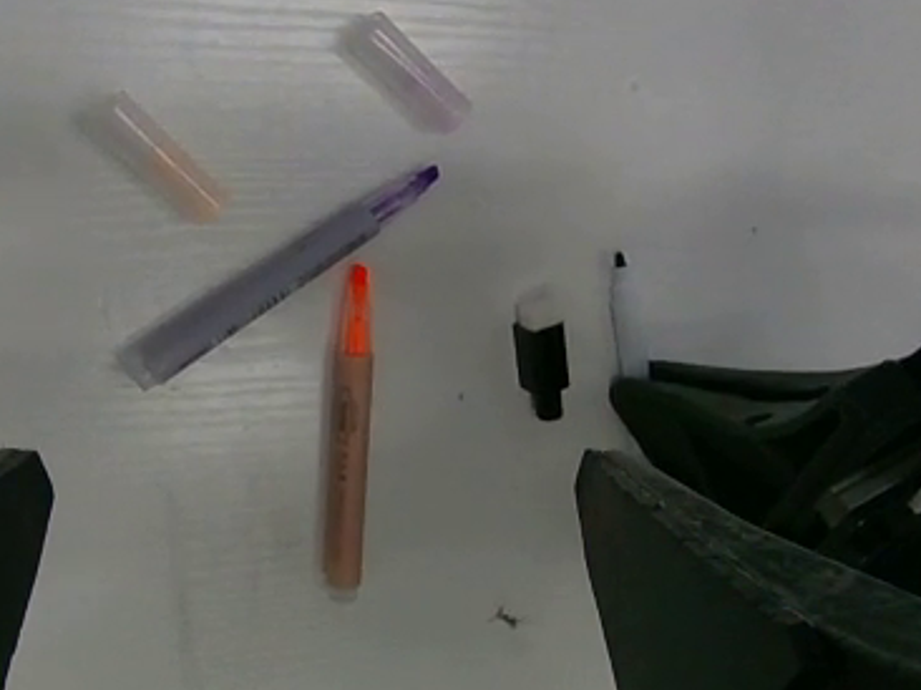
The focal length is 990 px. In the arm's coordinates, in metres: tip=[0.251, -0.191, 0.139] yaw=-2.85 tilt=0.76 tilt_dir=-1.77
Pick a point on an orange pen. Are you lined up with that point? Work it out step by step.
Orange pen: at (353, 353)
Spot straight below the gripper: (128, 318)
Error right in the picture ≈ 0.064 m
Error up in the picture ≈ -0.015 m
Picture right, in the arm's axes = (cos(yaw), sin(yaw)) = (cos(-2.85), sin(-2.85)) = (-0.958, -0.287)
Picture up, in the arm's axes = (-sin(yaw), cos(yaw)) = (0.287, -0.958)
Move = error right * picture right + error up * picture up = 0.064 * (-0.958, -0.287) + (-0.015) * (0.287, -0.958) = (-0.066, -0.004) m
New position = tip + move = (0.251, -0.191) + (-0.066, -0.004) = (0.185, -0.195) m
Distance to move = sqrt((-0.066)^2 + (-0.004)^2) = 0.066 m
Lined up (within 0.02 m)? 0.066 >= 0.02, so no
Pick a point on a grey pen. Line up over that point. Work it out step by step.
Grey pen: at (157, 353)
Spot straight below the gripper: (128, 318)
Error right in the picture ≈ 0.007 m
Error up in the picture ≈ -0.011 m
Picture right, in the arm's axes = (cos(yaw), sin(yaw)) = (cos(-2.85), sin(-2.85)) = (-0.958, -0.287)
Picture up, in the arm's axes = (-sin(yaw), cos(yaw)) = (0.287, -0.958)
Move = error right * picture right + error up * picture up = 0.007 * (-0.958, -0.287) + (-0.011) * (0.287, -0.958) = (-0.010, 0.009) m
New position = tip + move = (0.251, -0.191) + (-0.010, 0.009) = (0.241, -0.182) m
Distance to move = sqrt((-0.010)^2 + 0.009^2) = 0.013 m
Already lined up (within 0.02 m)? 0.013 < 0.02, so yes
